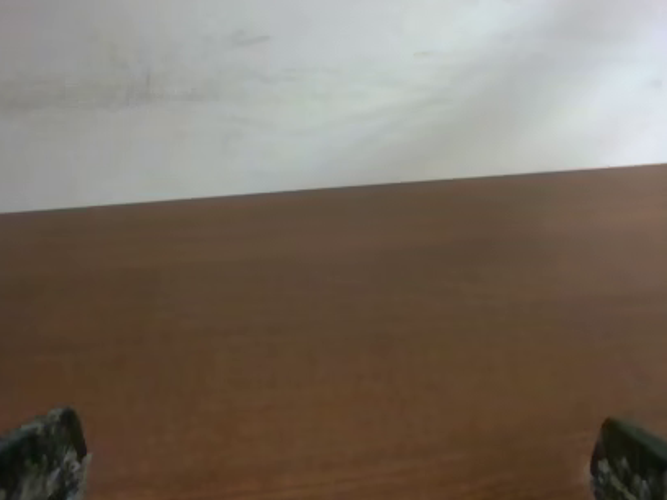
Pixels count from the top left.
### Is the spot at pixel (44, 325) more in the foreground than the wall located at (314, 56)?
yep

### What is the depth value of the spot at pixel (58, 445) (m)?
It's 0.086m away.

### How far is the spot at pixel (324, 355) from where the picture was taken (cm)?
About 37.3cm from the camera.

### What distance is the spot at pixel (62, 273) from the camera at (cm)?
The depth is 49.4cm.

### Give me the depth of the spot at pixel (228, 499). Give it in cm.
Close to 27.9cm.

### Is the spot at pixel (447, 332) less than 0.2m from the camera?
nope

